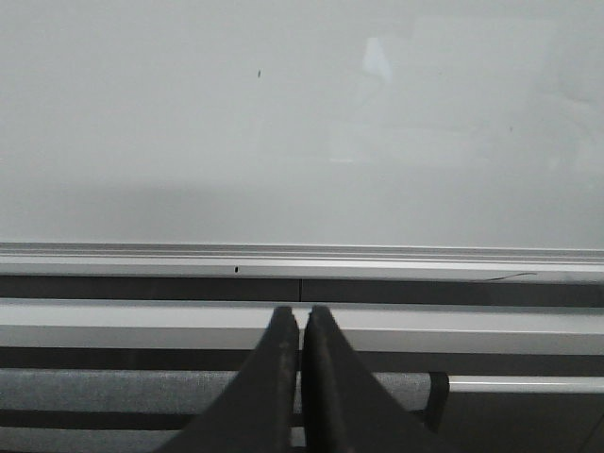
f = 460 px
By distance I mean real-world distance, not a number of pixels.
distance point [43, 217] and point [249, 41] Answer: 11.6 centimeters
distance point [368, 347] and point [216, 127] Answer: 14.7 centimeters
distance point [392, 362] and point [269, 167] Answer: 13.9 centimeters
Guess how far point [216, 127] is from the lens. Answer: 17.5 centimeters
